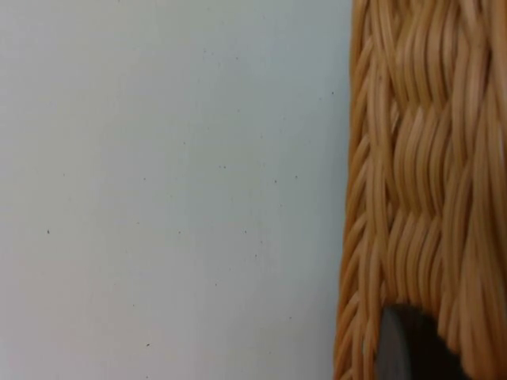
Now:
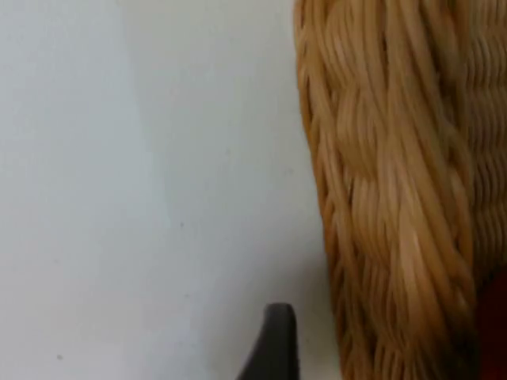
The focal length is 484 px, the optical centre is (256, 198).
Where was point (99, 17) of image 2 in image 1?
[126, 56]
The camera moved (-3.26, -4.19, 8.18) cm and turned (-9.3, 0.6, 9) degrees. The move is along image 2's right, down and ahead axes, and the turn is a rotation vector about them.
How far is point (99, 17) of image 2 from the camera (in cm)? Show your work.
In image 1: (126, 56)
Lens distortion: small
Corrected for the turn = (126, 56) rotated by (9.3, -0.6, -9) degrees = (84, -10)
Disparity in y = -10 − 17 = -27 px
Pixels from centre = -10 − 198 = -208 px
Depth = (focal length × move down − pixels from centre × move ahead) ÷ disparity = (484 × (-4.19) − (-208) × 8.18) ÷ (-27) = (-2027.96 − (-1701.44)) ÷ (-27) = -326.52 ÷ (-27) = 12.1 cm
